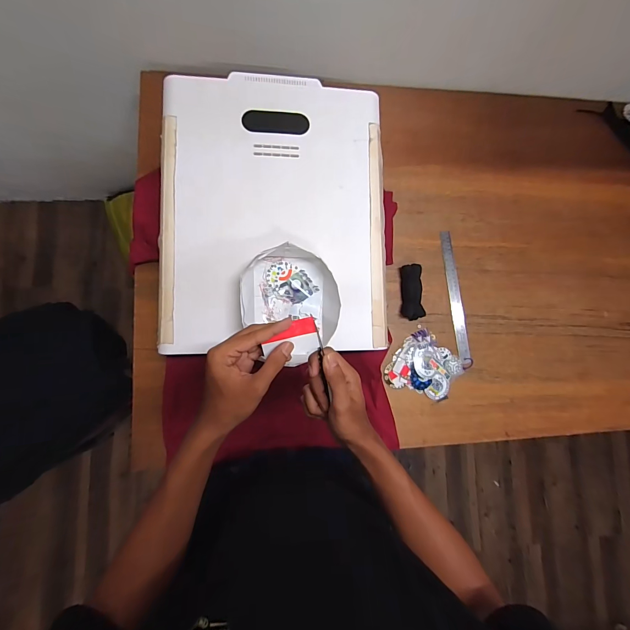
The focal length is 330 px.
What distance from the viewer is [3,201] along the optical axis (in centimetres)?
146.9

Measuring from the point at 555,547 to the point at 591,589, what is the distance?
29.3cm

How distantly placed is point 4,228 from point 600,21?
6.987 ft

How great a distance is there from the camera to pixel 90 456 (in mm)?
1360

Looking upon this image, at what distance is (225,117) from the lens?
600mm

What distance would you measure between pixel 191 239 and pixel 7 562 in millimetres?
1674

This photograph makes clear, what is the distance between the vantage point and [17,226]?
1.47 metres

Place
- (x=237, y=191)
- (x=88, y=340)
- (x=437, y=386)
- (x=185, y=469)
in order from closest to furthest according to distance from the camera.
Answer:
1. (x=185, y=469)
2. (x=237, y=191)
3. (x=437, y=386)
4. (x=88, y=340)

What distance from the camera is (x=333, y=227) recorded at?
614 millimetres

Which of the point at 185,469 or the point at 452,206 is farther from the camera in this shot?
the point at 452,206

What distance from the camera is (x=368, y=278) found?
0.61 meters

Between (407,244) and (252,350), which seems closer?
(252,350)

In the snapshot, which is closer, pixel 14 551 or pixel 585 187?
pixel 585 187

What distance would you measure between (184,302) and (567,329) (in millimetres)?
904

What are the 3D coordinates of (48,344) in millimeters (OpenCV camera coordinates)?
(-740, 82, 913)

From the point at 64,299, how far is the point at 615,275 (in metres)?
2.03

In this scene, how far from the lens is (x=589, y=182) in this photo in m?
0.88

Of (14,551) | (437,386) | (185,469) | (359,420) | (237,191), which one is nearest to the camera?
(185,469)

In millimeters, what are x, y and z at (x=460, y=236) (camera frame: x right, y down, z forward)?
(363, -197, 821)

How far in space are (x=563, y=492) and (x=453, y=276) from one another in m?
1.63

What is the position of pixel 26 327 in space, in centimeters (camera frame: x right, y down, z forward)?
(-76.7, 3.4, 87.2)

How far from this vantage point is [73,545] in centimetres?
132.9

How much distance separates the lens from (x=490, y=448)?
5.262 feet
